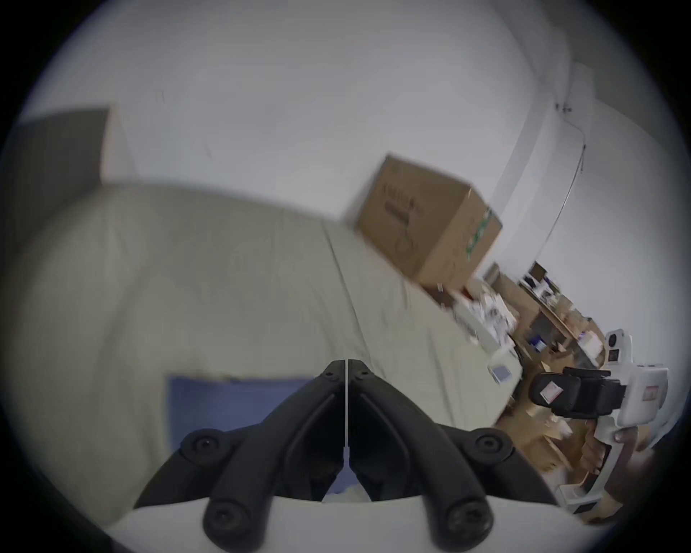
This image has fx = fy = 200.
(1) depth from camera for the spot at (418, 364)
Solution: 44.5 cm.
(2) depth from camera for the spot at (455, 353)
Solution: 55.2 cm.
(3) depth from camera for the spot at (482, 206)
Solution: 77.1 cm.
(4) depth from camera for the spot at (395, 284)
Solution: 77.8 cm.
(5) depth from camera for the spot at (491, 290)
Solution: 140.8 cm.
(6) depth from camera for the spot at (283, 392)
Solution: 26.1 cm.
